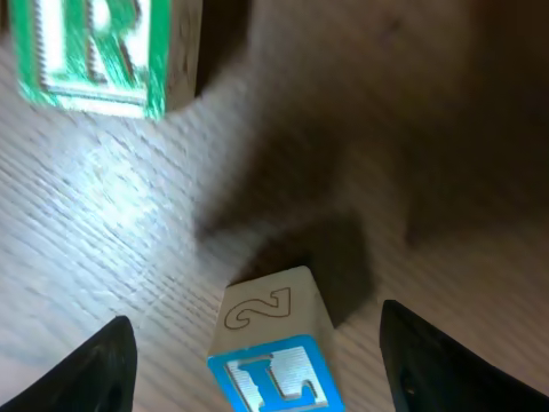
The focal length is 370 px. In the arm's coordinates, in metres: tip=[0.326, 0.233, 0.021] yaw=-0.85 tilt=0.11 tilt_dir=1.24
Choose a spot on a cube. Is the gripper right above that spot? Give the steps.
Cube: pixel (273, 332)
Spot straight below the gripper: (245, 339)
Offset right in the image: about 0.008 m
Offset up in the image: about 0.003 m
Image right, in the arm's axes = (cos(yaw), sin(yaw)) = (cos(-0.85), sin(-0.85)) = (0.660, -0.751)
Image up, in the arm's axes = (-sin(yaw), cos(yaw)) = (0.751, 0.660)
Move = offset right * image right + offset up * image up = 0.008 * (0.660, -0.751) + 0.003 * (0.751, 0.660) = (0.008, -0.004) m
Goal = tip + move = (0.326, 0.233) + (0.008, -0.004) = (0.334, 0.229) m
Distance to move = sqrt(0.008^2 + (-0.004)^2) = 0.009 m
Lined up (within 0.02 m)? 0.009 < 0.02, so yes
